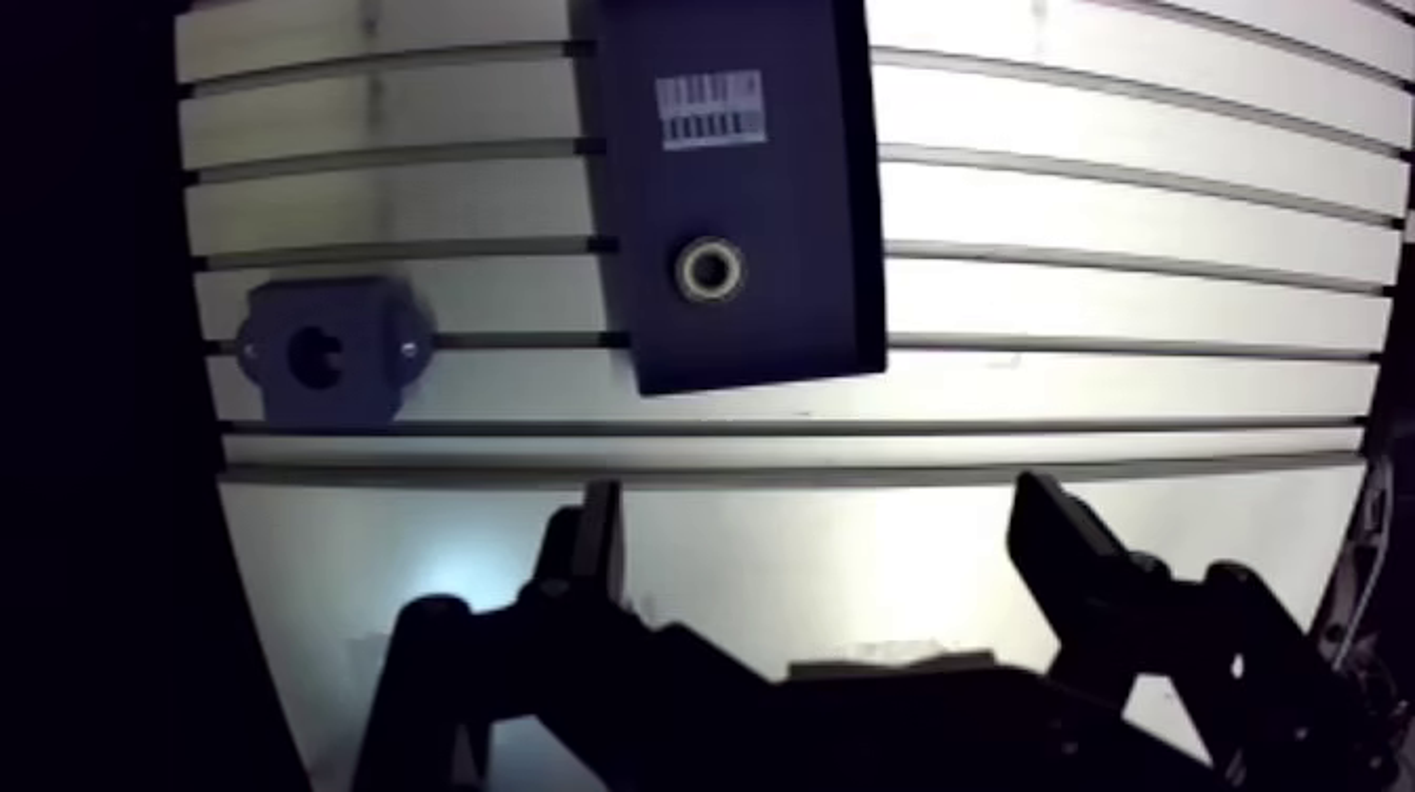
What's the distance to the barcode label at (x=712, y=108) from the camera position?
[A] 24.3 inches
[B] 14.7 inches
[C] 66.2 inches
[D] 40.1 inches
[B] 14.7 inches

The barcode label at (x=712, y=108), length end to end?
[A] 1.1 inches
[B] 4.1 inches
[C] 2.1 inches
[C] 2.1 inches

